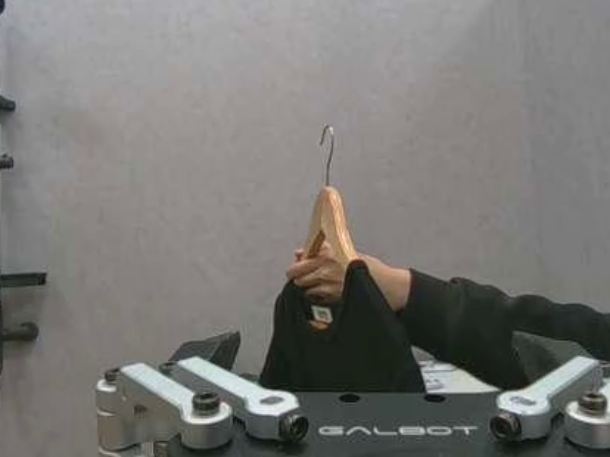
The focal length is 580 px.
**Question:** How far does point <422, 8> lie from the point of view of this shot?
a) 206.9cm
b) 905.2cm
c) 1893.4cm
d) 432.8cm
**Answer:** a) 206.9cm

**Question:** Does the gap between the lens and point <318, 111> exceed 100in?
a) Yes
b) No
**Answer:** b) No

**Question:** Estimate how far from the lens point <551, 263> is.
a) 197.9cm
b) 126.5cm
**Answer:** a) 197.9cm

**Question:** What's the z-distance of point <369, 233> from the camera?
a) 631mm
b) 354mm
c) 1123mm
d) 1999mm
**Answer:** d) 1999mm

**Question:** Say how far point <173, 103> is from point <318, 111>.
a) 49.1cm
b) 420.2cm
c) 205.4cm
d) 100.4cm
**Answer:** a) 49.1cm

